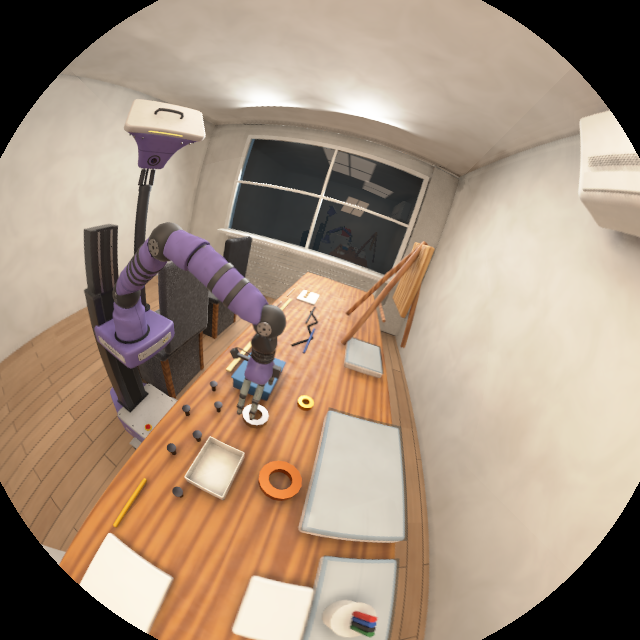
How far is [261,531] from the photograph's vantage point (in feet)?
1.066

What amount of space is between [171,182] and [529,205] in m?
4.191

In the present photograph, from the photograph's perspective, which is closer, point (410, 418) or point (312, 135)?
point (410, 418)

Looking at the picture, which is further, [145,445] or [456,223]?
[456,223]

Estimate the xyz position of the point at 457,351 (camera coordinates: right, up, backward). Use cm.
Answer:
(115.4, -26.4, -154.7)

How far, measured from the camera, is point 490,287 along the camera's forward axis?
129.9 cm

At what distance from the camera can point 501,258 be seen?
1201 mm

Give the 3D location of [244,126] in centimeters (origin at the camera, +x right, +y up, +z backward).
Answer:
(-120.5, 308.7, -231.1)

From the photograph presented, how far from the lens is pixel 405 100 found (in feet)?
3.421

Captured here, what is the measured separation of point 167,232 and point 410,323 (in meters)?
1.320

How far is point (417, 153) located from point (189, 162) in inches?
134.10

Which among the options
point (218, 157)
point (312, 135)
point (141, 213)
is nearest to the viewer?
point (141, 213)

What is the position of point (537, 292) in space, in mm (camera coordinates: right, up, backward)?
(1275, 161, -798)

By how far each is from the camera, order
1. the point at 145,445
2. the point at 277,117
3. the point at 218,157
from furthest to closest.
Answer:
the point at 218,157 → the point at 277,117 → the point at 145,445

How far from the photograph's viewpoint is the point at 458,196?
211.6 cm

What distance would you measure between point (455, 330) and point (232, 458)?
6.268 feet

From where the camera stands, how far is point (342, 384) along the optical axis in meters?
0.910

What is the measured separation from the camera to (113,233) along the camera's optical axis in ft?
1.701

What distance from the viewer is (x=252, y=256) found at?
304.0 cm

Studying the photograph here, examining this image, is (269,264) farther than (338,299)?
Yes

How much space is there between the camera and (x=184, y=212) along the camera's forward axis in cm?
285.7

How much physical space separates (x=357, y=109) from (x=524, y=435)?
2959 mm

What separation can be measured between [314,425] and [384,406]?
1.118 ft
